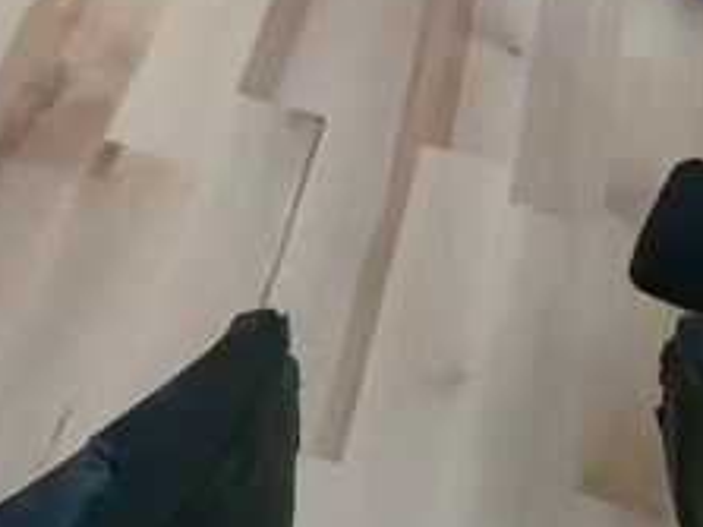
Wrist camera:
the point at (x=275, y=178) depth from viewpoint: 44 cm
the point at (x=206, y=93) vs the point at (x=133, y=430) depth delta: 38 cm
camera depth of the point at (x=247, y=380): 9 cm
